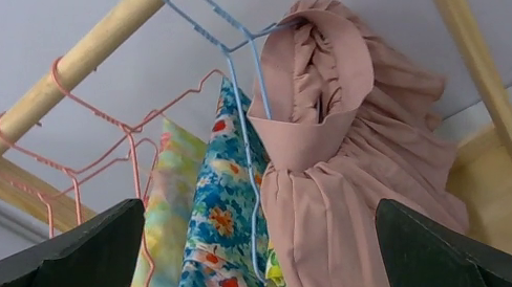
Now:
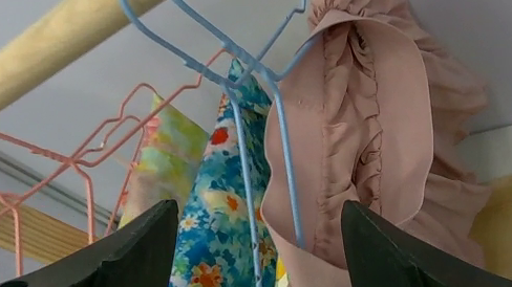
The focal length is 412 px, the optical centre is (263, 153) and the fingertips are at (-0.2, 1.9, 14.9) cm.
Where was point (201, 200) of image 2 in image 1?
[211, 166]
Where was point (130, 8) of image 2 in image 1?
out of view
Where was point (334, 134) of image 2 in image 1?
[300, 82]
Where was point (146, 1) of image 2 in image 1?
out of view
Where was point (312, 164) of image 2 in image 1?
[283, 98]
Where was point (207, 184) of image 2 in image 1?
[213, 156]
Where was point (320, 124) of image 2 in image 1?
[291, 78]
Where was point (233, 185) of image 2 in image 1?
[234, 158]
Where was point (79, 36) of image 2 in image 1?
[133, 15]
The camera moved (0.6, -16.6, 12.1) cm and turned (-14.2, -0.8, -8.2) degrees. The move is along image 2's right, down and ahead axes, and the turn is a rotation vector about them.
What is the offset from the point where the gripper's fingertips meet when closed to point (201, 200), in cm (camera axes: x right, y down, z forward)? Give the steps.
Match in image 1: (211, 166)
Lens distortion: small
With the camera's turn undone = (211, 166) rotated by (14.2, 0.8, 8.2) degrees = (222, 55)
Parallax in y = 55 - 200 = -145 px
Pixels from centre = 55 - 153 = -98 px
Depth = (focal length × move down - pixels from centre × move ahead) / parallax = (412 × (-16.6) - (-98) × 12.1) / (-145) = (-6839.2 - (-1185.8)) / (-145) = -5653.4 / (-145) = 39.0 cm
Right of the camera = (x - centre x) × depth / focal length = (201 - 263) × 39.0 / 412 = -5.9 cm
Down from the camera = (y - centre y) × depth / focal length = (200 - 153) × 39.0 / 412 = 4.4 cm
Offset = (right, down, depth) - fingertips = (-5.9, 4.4, 39.0) - (-0.2, 1.9, 14.9) = (-5.7, 2.5, 24.1) cm
Between the fingers? no
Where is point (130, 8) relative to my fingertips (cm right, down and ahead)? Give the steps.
Match in image 1: out of view, so can't triangulate
Depth by eye ≈ 18.9 cm
Right of the camera = (x - centre x) × depth / focal length = (130 - 263) × 18.9 / 412 = -6.1 cm
Down from the camera = (y - centre y) × depth / focal length = (8 - 153) × 18.9 / 412 = -6.7 cm
Offset = (right, down, depth) - fingertips = (-6.1, -6.7, 18.9) - (-0.2, 1.9, 14.9) = (-5.9, -8.6, 4.0) cm
Between the fingers? no
